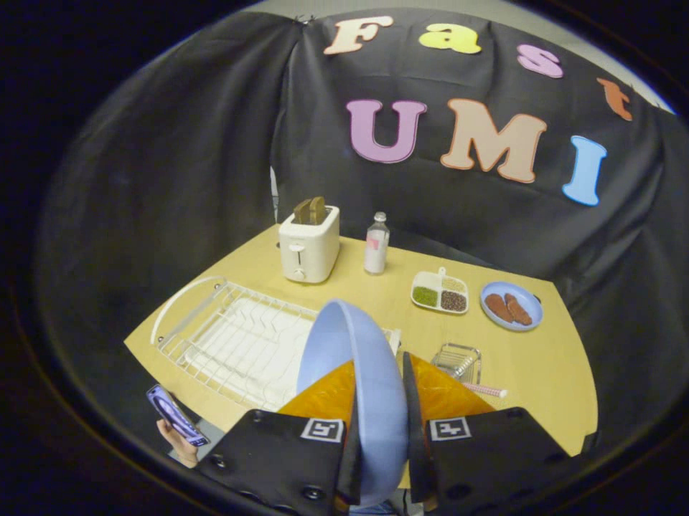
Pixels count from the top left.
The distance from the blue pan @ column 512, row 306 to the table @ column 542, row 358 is 19.8 centimetres.
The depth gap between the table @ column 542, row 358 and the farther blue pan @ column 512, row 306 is 15.0 centimetres.
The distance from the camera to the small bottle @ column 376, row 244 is 63.7 centimetres.
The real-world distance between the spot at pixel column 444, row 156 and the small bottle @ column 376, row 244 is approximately 46.7 centimetres.
